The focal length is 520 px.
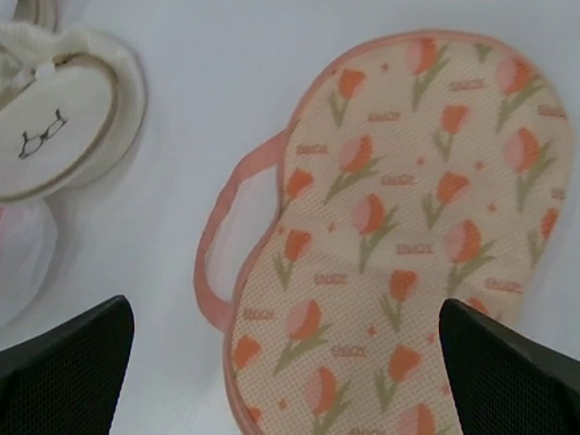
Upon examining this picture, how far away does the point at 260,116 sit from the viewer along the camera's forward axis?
0.439 metres

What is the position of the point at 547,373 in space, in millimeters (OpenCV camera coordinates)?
(46, 28, 90)

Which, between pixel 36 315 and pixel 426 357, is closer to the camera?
pixel 426 357

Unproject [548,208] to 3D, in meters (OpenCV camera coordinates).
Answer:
(0.162, -0.006, 0.325)

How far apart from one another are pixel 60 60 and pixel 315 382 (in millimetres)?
387

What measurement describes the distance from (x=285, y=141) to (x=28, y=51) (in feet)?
0.988

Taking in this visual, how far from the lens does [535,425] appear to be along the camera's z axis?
3.50 inches

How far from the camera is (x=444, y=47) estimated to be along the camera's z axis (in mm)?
360

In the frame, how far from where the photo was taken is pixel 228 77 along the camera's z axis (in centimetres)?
46.2

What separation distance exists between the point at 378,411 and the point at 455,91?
0.215 m

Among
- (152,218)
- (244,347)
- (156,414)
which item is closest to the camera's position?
(244,347)

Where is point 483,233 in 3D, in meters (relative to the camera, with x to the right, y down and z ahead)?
(0.121, 0.010, 0.326)

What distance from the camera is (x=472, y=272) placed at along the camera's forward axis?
1.051 ft

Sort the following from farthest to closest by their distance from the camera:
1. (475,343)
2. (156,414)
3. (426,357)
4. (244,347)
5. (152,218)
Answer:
(152,218) > (156,414) > (244,347) > (426,357) > (475,343)

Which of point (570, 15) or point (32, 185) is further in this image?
point (32, 185)

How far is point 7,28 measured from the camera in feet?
1.667

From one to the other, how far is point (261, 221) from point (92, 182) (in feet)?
0.583

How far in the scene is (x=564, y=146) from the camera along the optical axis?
329mm

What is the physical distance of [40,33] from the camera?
509mm

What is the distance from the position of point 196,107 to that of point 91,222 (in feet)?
0.459

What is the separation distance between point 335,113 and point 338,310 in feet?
0.454

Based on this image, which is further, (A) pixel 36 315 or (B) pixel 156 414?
(A) pixel 36 315

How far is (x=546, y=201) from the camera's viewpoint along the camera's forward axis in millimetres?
325
